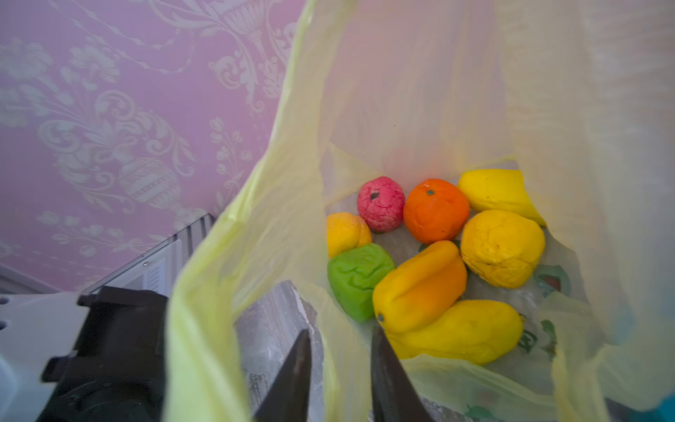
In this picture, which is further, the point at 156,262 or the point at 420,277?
the point at 156,262

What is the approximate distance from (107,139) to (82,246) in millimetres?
198

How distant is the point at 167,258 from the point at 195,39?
1.182 ft

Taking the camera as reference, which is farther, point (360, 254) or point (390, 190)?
point (390, 190)

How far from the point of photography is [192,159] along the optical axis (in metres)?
0.445

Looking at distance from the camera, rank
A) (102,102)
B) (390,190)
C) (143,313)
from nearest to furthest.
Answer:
(143,313), (390,190), (102,102)

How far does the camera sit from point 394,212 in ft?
0.984

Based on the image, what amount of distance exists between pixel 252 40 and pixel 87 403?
459 mm

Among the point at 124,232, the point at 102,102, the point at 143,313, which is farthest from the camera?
the point at 124,232

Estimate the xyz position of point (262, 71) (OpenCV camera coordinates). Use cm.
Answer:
(-14.0, -22.8, 43.3)

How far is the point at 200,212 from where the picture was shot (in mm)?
498

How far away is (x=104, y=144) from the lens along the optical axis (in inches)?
14.76

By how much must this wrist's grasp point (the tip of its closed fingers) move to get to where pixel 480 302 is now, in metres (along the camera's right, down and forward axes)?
(0.125, 0.029, 0.114)

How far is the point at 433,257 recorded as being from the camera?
0.230m

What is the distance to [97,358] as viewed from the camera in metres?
0.163

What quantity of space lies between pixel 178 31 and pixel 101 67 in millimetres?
116

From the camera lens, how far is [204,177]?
0.470 m

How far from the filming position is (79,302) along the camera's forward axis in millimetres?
179

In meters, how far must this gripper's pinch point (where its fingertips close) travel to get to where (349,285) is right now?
0.148

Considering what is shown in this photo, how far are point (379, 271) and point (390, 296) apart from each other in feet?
0.135

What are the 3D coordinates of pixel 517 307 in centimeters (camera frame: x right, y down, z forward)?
(17.6, 9.5, 23.4)

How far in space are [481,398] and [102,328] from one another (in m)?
0.300

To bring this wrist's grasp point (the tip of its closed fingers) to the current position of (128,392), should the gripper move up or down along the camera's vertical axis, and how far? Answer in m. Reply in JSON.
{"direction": "down", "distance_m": 0.076}

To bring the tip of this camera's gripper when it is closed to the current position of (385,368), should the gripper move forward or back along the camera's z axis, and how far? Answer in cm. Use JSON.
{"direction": "back", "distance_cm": 2.3}

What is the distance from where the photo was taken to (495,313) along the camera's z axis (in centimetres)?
19.7

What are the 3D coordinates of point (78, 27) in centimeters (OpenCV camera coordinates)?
(-34.3, -21.9, 31.1)
